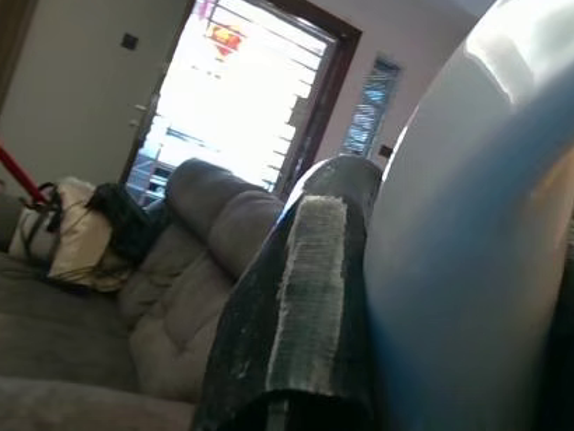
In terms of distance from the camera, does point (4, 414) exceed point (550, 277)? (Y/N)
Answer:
Y
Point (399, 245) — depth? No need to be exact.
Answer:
6 centimeters
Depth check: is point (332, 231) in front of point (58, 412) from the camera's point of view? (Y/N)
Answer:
Y
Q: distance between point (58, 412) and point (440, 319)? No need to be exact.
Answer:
101 centimeters
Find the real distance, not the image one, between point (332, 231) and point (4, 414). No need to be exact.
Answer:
99 centimeters
